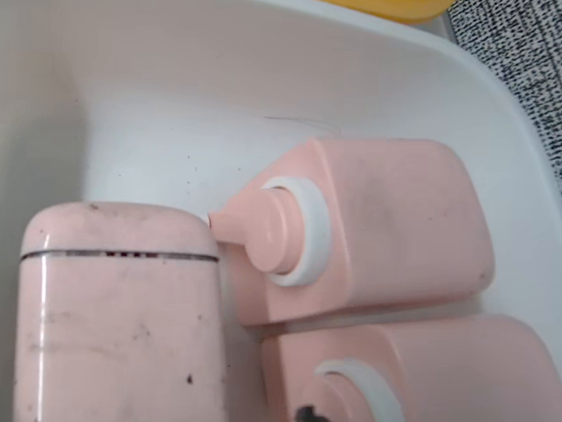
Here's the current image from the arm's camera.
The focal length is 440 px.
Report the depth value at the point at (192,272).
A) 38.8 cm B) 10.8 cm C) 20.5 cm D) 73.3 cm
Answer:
B
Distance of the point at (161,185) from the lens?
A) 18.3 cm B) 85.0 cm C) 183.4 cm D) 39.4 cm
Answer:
A
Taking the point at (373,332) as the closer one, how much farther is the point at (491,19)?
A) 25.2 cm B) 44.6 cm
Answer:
A
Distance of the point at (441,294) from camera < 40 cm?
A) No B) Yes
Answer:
B
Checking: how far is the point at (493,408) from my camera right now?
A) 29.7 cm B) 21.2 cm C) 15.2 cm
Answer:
C
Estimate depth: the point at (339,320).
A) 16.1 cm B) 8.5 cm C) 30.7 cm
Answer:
A
